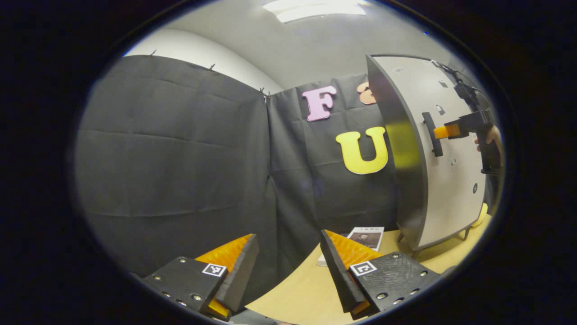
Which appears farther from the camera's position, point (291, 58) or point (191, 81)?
point (291, 58)

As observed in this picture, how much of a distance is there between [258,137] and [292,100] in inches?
19.81

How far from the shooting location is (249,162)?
946 millimetres

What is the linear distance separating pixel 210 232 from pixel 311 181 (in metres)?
0.77

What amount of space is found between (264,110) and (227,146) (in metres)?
0.61

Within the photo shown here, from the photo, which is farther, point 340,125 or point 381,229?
point 340,125

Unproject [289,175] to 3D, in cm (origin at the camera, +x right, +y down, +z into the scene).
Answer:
(0.9, 9.6, 106.3)

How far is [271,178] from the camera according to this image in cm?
109.3

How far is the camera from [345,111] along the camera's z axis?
3.288 ft

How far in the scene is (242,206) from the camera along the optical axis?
80.6 centimetres

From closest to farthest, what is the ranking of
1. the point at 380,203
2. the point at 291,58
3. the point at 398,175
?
the point at 398,175
the point at 380,203
the point at 291,58

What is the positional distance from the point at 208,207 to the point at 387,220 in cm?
112.5

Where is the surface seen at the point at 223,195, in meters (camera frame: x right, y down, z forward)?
(-0.356, 0.200, 0.729)

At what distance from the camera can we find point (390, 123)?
509mm

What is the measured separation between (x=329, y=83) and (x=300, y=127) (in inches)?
22.58

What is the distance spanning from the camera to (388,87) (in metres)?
0.37

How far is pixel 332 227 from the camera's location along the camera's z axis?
92.9 cm

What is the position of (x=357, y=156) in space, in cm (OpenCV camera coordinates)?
(47.2, -5.4, 90.1)

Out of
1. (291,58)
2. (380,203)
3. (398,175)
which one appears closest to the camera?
(398,175)

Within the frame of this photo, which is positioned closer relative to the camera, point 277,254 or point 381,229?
point 381,229

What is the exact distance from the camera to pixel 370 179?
0.86m

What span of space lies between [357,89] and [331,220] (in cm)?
121.5

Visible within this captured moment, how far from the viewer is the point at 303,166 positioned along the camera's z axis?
1.05m
